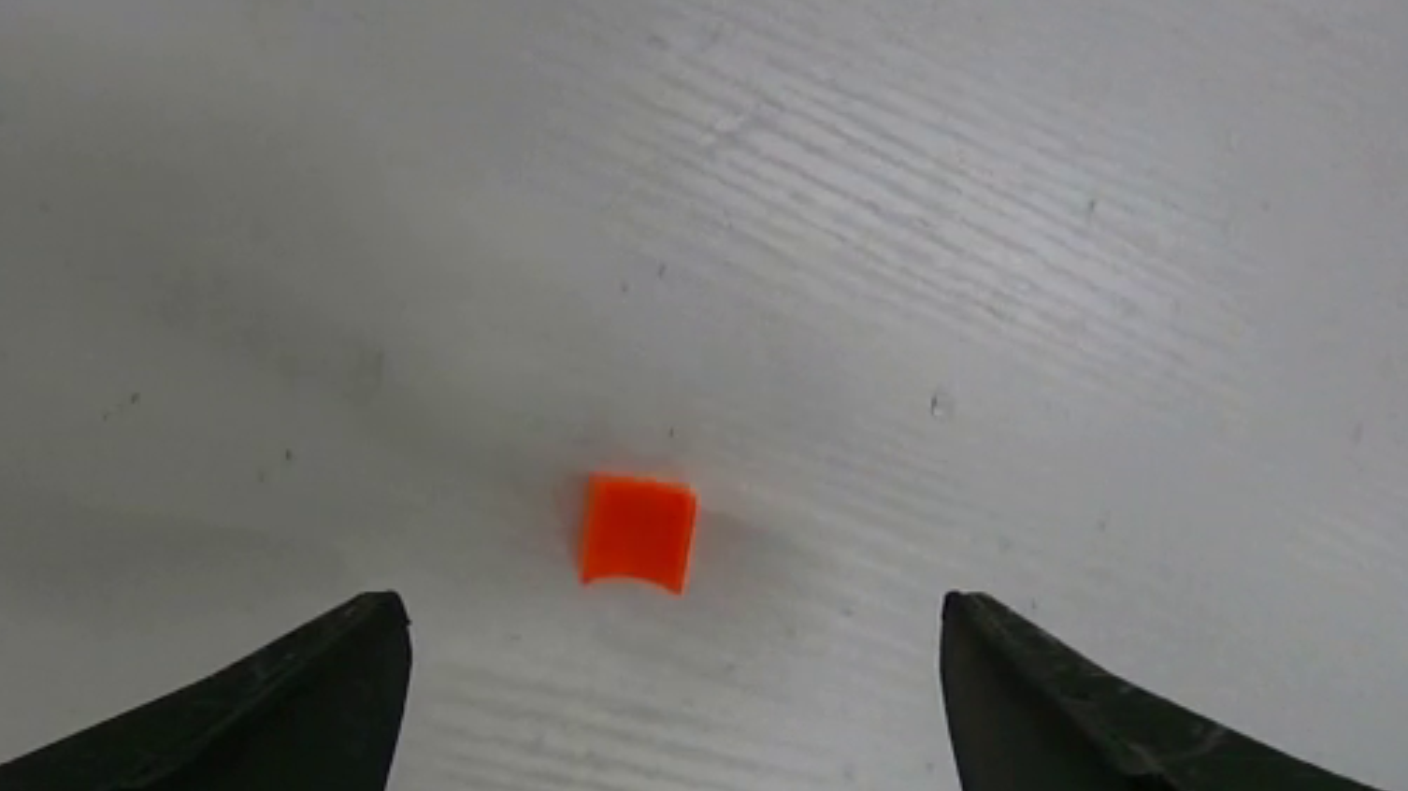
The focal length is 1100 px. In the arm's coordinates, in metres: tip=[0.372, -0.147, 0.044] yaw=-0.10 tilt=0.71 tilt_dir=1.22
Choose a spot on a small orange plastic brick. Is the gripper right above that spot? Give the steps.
Small orange plastic brick: pixel (638, 531)
Going straight down, the gripper lands at: (642, 575)
Gap right in the picture ≈ -0.001 m
Gap up in the picture ≈ 0.007 m
Picture right, in the arm's axes = (cos(yaw), sin(yaw)) = (cos(-0.10), sin(-0.10)) = (0.995, -0.100)
Picture up, in the arm's axes = (-sin(yaw), cos(yaw)) = (0.100, 0.995)
Move = gap right × picture right + gap up × picture up = -0.001 × (0.995, -0.100) + 0.007 × (0.100, 0.995) = (0.000, 0.007) m
Goal = tip + move = (0.372, -0.147) + (0.000, 0.007) = (0.372, -0.140) m
Length of the move = √(0.000² + 0.007²) = 0.007 m
Lined up (within 0.02 m)? 0.007 < 0.02, so yes
